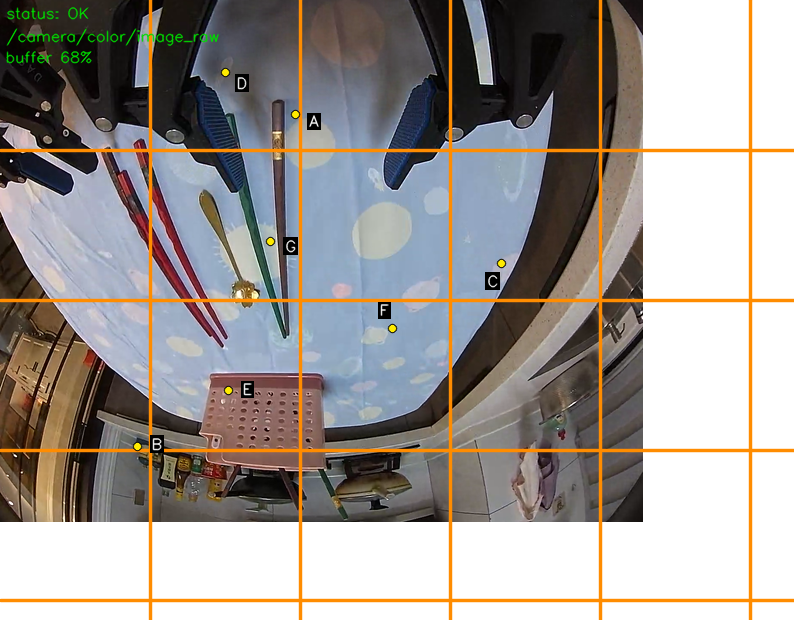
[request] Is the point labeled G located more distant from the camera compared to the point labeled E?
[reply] No
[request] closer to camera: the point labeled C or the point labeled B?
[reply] Out of the point labeled C and the point labeled B, closest to the camera is the point labeled C.
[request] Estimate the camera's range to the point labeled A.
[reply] Seen from the camera, the point labeled A lies at a depth of 147 mm.
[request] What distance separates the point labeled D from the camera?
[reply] By my estimate, the point labeled D is 124 mm from the camera.
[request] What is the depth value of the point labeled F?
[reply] By my estimate, the point labeled F is 295 mm from the camera.
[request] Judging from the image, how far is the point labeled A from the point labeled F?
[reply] The estimated distance from the point labeled F to the point labeled A is 249 mm.
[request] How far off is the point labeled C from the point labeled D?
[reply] The vector from the point labeled D to the point labeled C has a length of 306 mm.
